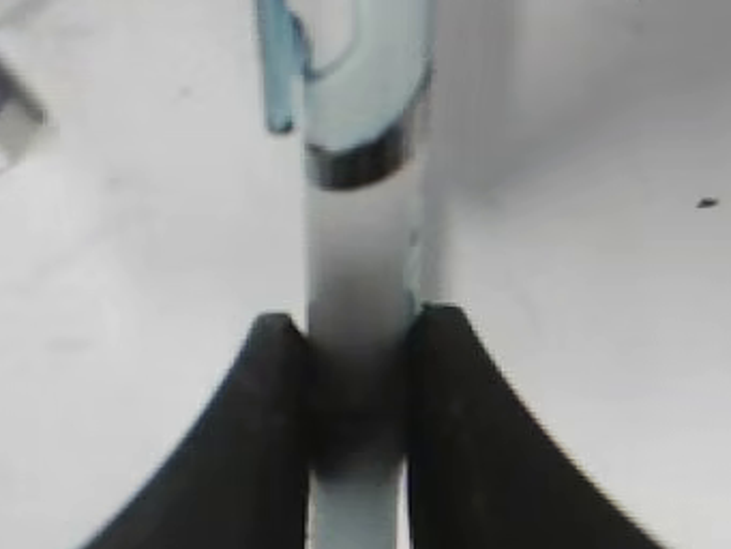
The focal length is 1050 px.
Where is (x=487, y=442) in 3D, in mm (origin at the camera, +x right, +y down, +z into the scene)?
(10, 14, 90)

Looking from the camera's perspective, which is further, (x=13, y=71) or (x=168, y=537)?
(x=13, y=71)

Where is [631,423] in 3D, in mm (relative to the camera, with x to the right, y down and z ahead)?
(43, 24, 175)

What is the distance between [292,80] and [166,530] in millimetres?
75

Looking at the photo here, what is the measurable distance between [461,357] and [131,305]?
78mm

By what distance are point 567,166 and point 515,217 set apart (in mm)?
11

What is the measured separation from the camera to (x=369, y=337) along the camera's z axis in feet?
0.38

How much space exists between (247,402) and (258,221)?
0.06 m

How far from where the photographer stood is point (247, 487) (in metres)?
0.08

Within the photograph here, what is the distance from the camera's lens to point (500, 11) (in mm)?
130

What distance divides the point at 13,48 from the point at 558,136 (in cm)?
7.4

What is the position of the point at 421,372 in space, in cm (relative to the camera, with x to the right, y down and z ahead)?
(0.5, 0.9, 10.3)

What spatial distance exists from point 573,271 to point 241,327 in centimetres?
5.3

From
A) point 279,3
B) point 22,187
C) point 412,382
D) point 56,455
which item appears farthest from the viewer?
point 56,455

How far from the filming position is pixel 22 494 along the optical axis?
7.80 inches

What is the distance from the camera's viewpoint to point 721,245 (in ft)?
0.50

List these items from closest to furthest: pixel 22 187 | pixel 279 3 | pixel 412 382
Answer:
pixel 412 382
pixel 279 3
pixel 22 187

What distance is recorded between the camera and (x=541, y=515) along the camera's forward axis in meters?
0.08

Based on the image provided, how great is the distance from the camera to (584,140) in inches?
5.59

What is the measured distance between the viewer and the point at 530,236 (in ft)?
0.50

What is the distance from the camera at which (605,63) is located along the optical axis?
0.440ft

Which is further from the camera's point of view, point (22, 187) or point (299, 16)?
point (22, 187)
